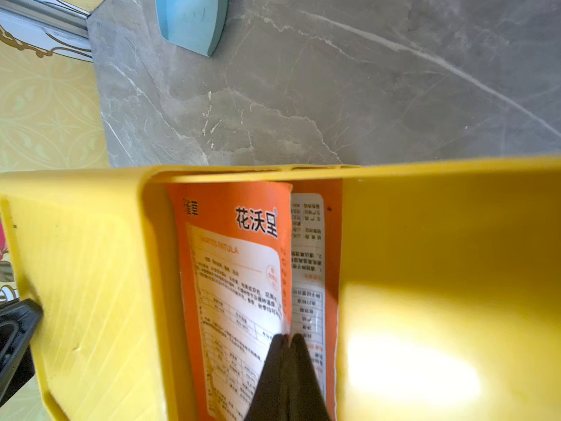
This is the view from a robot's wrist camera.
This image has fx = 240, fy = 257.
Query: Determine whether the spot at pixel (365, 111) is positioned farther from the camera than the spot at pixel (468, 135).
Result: Yes.
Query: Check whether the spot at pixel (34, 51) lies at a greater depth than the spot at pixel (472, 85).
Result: Yes.
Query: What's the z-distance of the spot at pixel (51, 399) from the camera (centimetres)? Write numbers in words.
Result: Nineteen centimetres.
